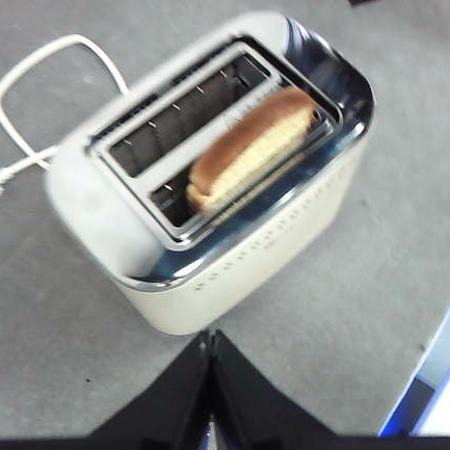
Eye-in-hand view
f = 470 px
max dimension of the bread @ (278, 125): 11.2 cm
